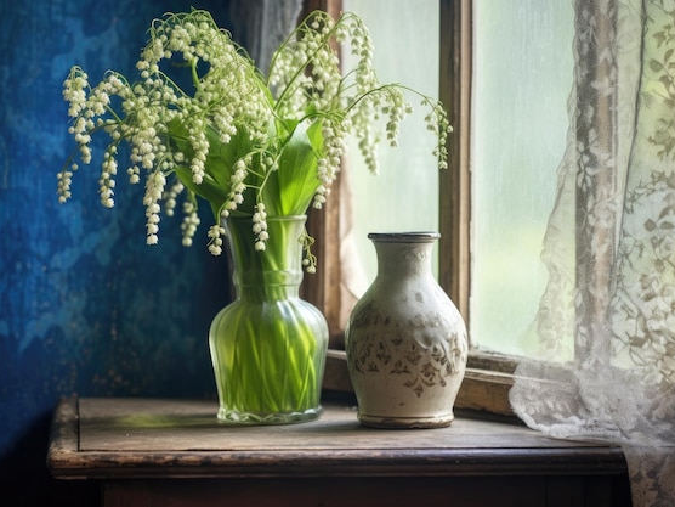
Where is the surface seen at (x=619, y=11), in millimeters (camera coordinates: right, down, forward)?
(382, -327, 1478)

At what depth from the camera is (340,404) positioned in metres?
2.16

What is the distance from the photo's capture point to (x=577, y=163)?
5.04 feet

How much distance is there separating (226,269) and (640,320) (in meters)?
1.10

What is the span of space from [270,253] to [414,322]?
0.97ft

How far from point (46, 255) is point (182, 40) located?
67 cm

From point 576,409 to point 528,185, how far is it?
0.46 meters

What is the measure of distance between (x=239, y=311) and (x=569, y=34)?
28.5 inches

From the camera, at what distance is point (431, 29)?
2113mm

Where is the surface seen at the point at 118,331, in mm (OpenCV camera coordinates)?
(-462, 164, 2301)

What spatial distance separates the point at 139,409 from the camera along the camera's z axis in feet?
6.85

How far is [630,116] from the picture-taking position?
4.88 feet

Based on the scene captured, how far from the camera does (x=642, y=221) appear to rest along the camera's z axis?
1.46 meters

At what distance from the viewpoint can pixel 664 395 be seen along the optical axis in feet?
4.78

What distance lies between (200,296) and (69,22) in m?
0.63

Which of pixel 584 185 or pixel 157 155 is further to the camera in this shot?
pixel 157 155

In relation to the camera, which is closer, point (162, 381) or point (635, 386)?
point (635, 386)

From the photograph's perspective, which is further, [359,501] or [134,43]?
[134,43]

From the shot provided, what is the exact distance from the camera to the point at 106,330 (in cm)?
229

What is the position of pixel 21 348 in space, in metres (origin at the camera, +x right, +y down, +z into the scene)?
(-0.65, 0.19, 2.24)

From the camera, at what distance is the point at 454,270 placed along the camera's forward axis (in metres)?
2.02

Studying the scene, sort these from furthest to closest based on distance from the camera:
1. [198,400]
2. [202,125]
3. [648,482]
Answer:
1. [198,400]
2. [202,125]
3. [648,482]

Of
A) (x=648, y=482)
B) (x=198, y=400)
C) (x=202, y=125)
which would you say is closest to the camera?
(x=648, y=482)
